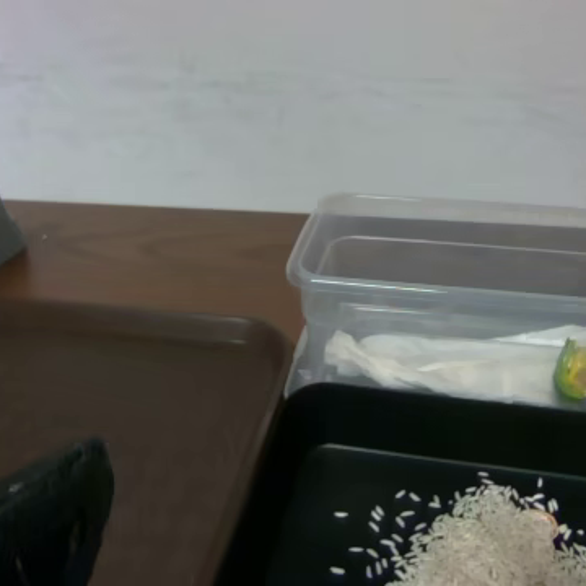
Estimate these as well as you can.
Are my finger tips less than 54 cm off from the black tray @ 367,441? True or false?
true
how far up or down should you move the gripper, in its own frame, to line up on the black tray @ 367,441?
down 14.1 cm
